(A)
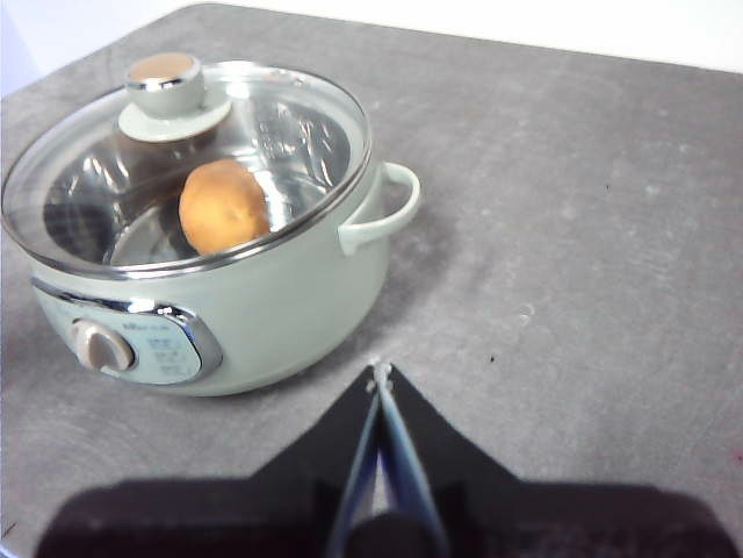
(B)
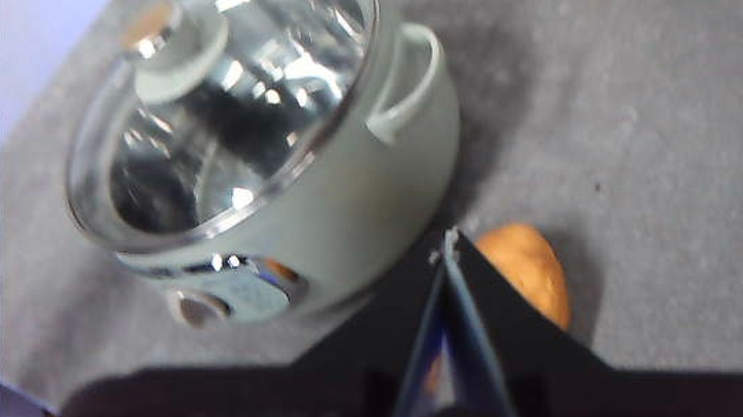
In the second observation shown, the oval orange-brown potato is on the right.
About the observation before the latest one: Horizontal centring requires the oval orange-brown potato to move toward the right.
